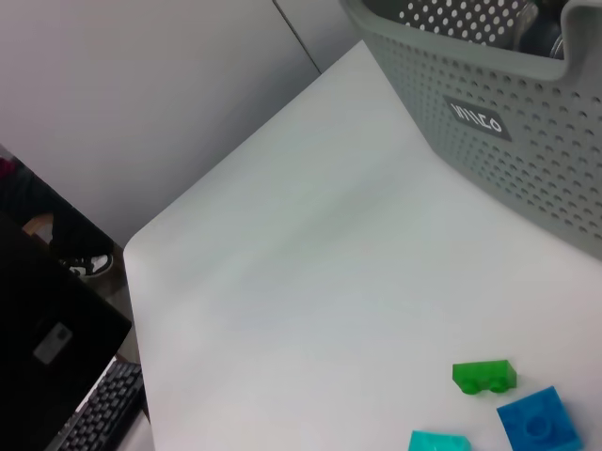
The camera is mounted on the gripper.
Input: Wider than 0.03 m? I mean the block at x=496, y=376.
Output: no
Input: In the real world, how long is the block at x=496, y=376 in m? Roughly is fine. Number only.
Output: 0.03
